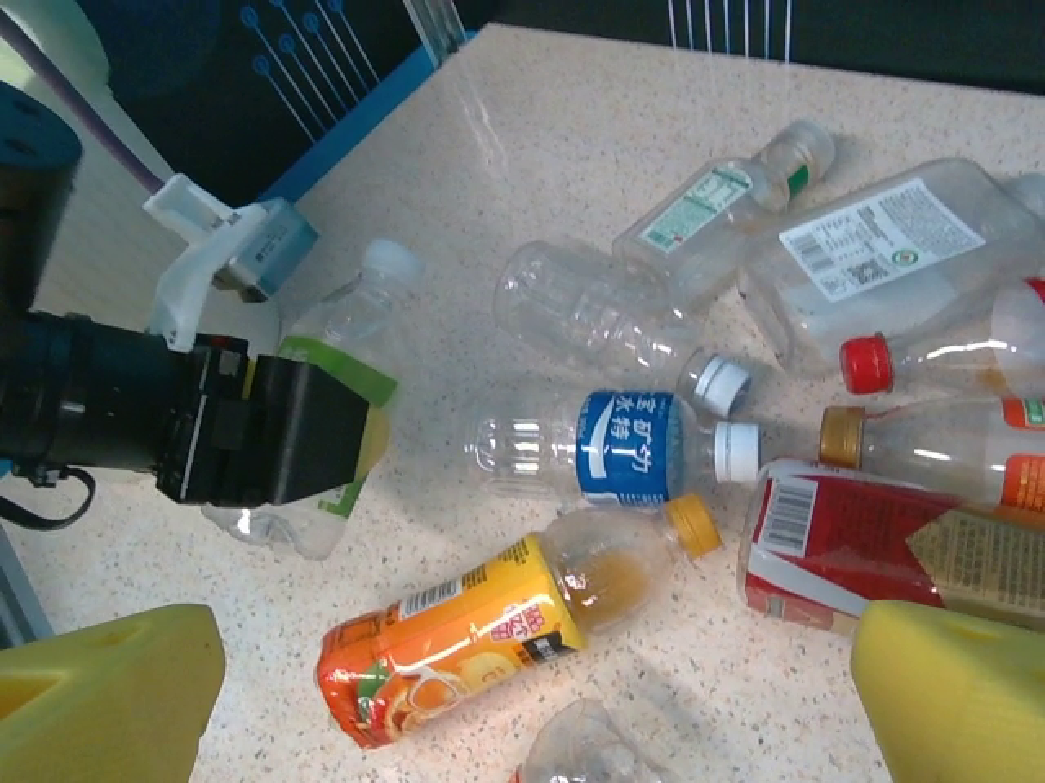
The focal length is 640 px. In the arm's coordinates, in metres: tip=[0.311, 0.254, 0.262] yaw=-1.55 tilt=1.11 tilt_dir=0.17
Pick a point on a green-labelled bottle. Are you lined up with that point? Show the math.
Green-labelled bottle: pixel (358, 372)
Going straight down, the gripper lands at: (695, 781)
Offset right in the image ~ -0.121 m
Offset up in the image ~ 0.161 m
Image right, in the arm's axes = (cos(yaw), sin(yaw)) = (cos(-1.55), sin(-1.55)) = (0.021, -1.000)
Image up, in the arm's axes = (-sin(yaw), cos(yaw)) = (1.000, 0.021)
Move = offset right * image right + offset up * image up = -0.121 * (0.021, -1.000) + 0.161 * (1.000, 0.021) = (0.158, 0.124) m
Target = tip + move = (0.311, 0.254) + (0.158, 0.124) = (0.469, 0.378) m
Distance to move = sqrt(0.158**2 + 0.124**2) = 0.201 m
Lined up (within 0.02 m)? 0.201 >= 0.02, so no
